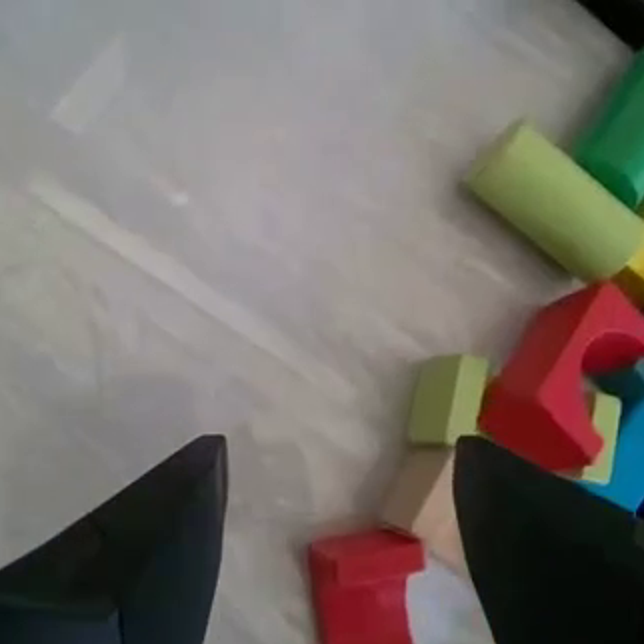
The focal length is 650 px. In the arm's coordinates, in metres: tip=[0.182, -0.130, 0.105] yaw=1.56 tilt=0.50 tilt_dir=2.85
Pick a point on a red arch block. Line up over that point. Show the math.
Red arch block: at (369, 613)
Going straight down, the gripper lands at: (264, 452)
Gap right in the image ≈ 0.035 m
Gap up in the image ≈ -0.054 m
Image right, in the arm's axes = (cos(yaw), sin(yaw)) = (cos(1.56), sin(1.56)) = (0.011, 1.000)
Image up, in the arm's axes = (-sin(yaw), cos(yaw)) = (-1.000, 0.011)
Move = gap right × image right + gap up × image up = 0.035 × (0.011, 1.000) + (-0.054) × (-1.000, 0.011) = (0.054, 0.034) m
Target = tip + move = (0.182, -0.130) + (0.054, 0.034) = (0.236, -0.096) m
Distance to move = √(0.054² + 0.034²) = 0.064 m
Lined up before moving (within 0.02 m)? 0.064 ≥ 0.02, so no
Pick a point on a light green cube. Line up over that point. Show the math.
Light green cube: at (449, 397)
Going straight down, the gripper lands at: (264, 452)
Gap right in the image ≈ 0.059 m
Gap up in the image ≈ 0.018 m
Image right, in the arm's axes = (cos(yaw), sin(yaw)) = (cos(1.56), sin(1.56)) = (0.011, 1.000)
Image up, in the arm's axes = (-sin(yaw), cos(yaw)) = (-1.000, 0.011)
Move = gap right × image right + gap up × image up = 0.059 × (0.011, 1.000) + 0.018 × (-1.000, 0.011) = (-0.017, 0.059) m
Target = tip + move = (0.182, -0.130) + (-0.017, 0.059) = (0.165, -0.071) m
Distance to move = √((-0.017)² + 0.059²) = 0.061 m
Lined up before moving (within 0.02 m)? 0.061 ≥ 0.02, so no
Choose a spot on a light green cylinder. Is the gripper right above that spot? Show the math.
Light green cylinder: at (555, 197)
Going straight down, the gripper lands at: (264, 452)
Gap right in the image ≈ 0.098 m
Gap up in the image ≈ 0.087 m
Image right, in the arm's axes = (cos(yaw), sin(yaw)) = (cos(1.56), sin(1.56)) = (0.011, 1.000)
Image up, in the arm's axes = (-sin(yaw), cos(yaw)) = (-1.000, 0.011)
Move = gap right × image right + gap up × image up = 0.098 × (0.011, 1.000) + 0.087 × (-1.000, 0.011) = (-0.086, 0.099) m
Target = tip + move = (0.182, -0.130) + (-0.086, 0.099) = (0.096, -0.031) m
Distance to move = √((-0.086)² + 0.099²) = 0.131 m
Lined up (within 0.02 m)? 0.131 ≥ 0.02, so no
